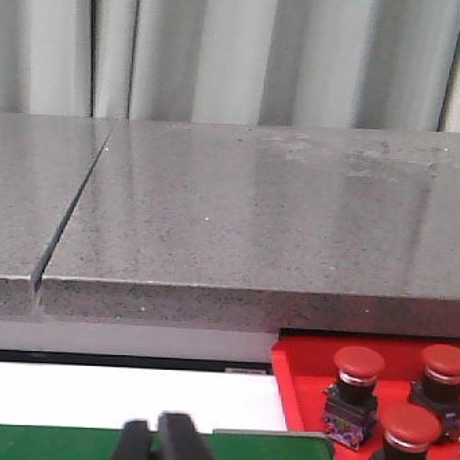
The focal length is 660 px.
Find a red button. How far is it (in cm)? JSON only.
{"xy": [359, 362], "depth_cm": 49.2}
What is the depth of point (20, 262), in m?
0.586
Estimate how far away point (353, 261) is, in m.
0.614
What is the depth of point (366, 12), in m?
1.034
